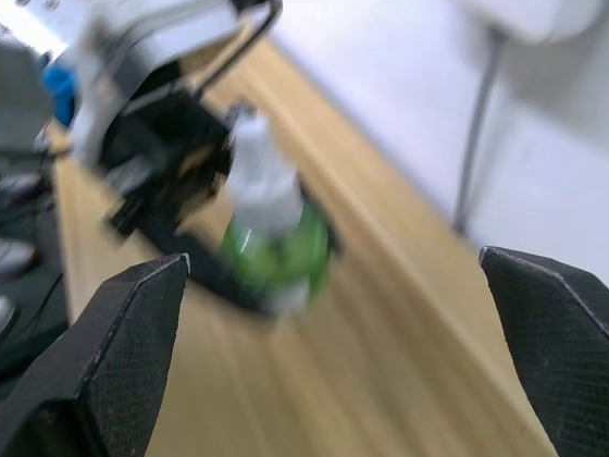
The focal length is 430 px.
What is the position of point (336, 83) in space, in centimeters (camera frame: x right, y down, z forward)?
(3.5, -15.7, 45.9)

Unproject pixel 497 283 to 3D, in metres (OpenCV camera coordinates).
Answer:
(0.045, 0.013, 0.099)

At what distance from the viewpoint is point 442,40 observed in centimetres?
27.6

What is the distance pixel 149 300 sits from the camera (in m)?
0.08

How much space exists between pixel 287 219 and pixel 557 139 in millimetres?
164

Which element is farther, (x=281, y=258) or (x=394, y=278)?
(x=394, y=278)

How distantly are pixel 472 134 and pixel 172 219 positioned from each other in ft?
0.68

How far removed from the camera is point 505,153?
0.883ft

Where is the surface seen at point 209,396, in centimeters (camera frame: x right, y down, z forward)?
(-6.1, 10.8, 27.4)

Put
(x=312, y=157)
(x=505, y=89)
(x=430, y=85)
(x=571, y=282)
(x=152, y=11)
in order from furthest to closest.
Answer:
(x=312, y=157) > (x=430, y=85) > (x=505, y=89) > (x=152, y=11) > (x=571, y=282)

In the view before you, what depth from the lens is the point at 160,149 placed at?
0.545 ft

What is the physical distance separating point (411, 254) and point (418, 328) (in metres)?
0.06

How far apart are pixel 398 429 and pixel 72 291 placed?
0.26 metres

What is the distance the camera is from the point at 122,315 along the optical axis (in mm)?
70

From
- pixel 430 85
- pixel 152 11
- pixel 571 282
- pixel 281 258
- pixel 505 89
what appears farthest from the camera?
pixel 430 85

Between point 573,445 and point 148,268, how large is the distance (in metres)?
0.08

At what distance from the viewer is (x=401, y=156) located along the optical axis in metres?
0.39

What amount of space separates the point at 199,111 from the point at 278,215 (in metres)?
0.06

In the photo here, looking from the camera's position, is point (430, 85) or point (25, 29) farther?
point (430, 85)

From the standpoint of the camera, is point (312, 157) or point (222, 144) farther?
point (312, 157)

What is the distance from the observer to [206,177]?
0.672 feet

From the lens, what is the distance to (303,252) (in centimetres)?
17.6

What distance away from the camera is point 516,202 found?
0.28 meters
